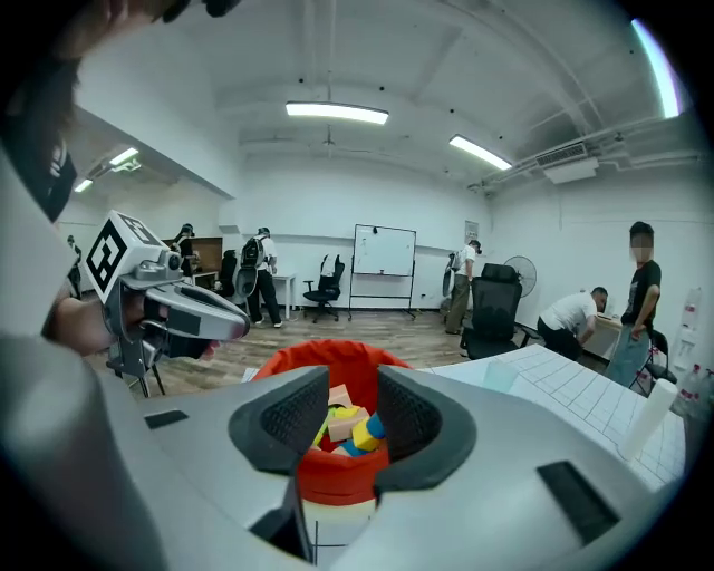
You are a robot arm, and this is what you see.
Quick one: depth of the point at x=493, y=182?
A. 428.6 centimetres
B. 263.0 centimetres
B
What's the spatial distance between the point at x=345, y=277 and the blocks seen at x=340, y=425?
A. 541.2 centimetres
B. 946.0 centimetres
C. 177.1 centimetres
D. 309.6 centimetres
D
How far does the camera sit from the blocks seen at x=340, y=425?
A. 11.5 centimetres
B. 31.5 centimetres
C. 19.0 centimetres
C
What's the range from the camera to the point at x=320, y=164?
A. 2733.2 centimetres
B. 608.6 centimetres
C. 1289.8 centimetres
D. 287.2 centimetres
D
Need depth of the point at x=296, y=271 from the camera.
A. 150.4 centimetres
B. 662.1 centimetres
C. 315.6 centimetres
C
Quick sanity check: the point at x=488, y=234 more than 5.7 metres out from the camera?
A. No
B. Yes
A
